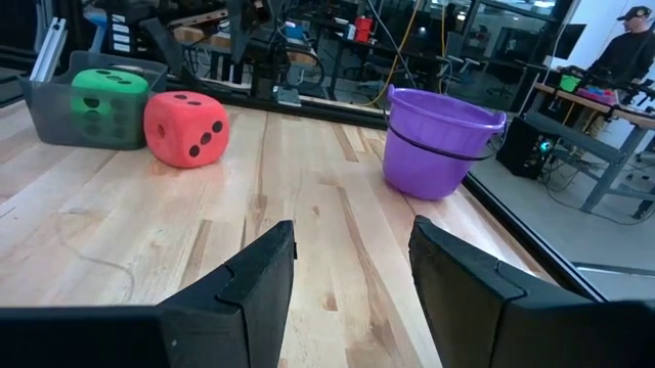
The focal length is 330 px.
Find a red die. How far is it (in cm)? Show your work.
Location: (186, 127)
Endpoints: (143, 129), (229, 129)
Size in the image = 229 - 143 = 86 px
Actual size ≈ 10.7 cm
Depth = focal length × actual size / size in the image = 330 × 10.7 / 86 = 41.1 cm
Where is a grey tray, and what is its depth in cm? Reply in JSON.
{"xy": [51, 122], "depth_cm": 40.7}
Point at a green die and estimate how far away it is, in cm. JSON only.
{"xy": [105, 101], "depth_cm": 40.4}
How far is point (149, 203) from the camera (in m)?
0.358
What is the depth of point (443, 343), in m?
0.083
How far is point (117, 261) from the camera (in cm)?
28.2
